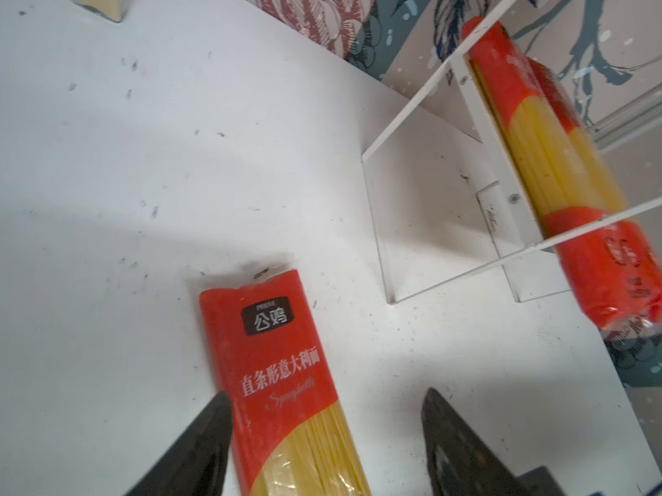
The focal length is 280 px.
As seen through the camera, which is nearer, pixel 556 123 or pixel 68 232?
pixel 68 232

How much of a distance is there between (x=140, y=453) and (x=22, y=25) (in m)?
0.332

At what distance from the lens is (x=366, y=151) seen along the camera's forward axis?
393 mm

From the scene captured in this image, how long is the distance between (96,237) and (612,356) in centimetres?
93.0

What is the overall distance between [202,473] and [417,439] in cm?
26.1

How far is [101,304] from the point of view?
18.7 centimetres

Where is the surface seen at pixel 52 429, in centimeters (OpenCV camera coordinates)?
(-15.6, 9.5, 15.5)

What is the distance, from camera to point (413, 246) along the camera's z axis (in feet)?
1.266

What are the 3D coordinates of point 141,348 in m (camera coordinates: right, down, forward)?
(-0.130, 0.064, 0.189)

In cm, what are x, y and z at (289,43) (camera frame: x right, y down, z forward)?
(-6.4, -29.4, 42.0)

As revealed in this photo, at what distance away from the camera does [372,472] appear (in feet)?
0.793

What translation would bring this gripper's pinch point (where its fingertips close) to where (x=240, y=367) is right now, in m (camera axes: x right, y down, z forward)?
(-0.061, 0.029, 0.101)

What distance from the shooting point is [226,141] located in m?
0.290

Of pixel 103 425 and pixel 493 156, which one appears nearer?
pixel 103 425

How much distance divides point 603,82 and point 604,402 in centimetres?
59.5

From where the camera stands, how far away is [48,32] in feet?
0.772

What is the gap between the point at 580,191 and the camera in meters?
0.211

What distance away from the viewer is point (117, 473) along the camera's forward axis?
0.162m

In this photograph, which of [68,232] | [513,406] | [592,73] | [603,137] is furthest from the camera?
[603,137]

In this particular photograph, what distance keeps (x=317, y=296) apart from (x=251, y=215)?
0.099m

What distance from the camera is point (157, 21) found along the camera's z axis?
0.995 feet

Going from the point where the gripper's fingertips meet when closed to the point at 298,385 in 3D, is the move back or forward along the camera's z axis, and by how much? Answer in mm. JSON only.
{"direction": "forward", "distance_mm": 116}

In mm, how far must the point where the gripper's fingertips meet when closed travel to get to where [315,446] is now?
137

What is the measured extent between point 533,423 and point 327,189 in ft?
1.281

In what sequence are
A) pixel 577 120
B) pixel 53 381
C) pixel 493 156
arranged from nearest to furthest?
pixel 53 381 → pixel 493 156 → pixel 577 120

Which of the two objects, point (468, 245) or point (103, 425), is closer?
point (103, 425)

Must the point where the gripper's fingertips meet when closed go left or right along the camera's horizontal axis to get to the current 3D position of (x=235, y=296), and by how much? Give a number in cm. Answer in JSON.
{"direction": "left", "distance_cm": 7.0}
